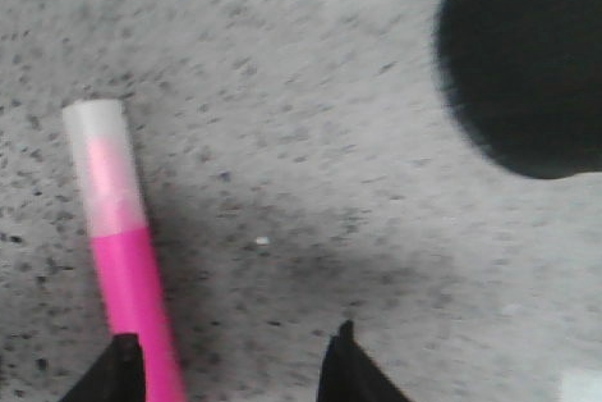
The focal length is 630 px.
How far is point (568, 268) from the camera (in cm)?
22.2
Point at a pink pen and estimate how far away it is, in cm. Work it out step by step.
Location: (96, 123)
Edge pixels: (110, 325), (165, 313)
Span in pixels = sqrt((165 - 110)^2 + (325 - 313)^2) = 56 px
Actual span ≈ 1.5 cm
Distance = focal length * actual span / span in pixels = 630 * 1.5 / 56 = 16.9 cm
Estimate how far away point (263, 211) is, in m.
0.190
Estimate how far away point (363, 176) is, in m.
0.199
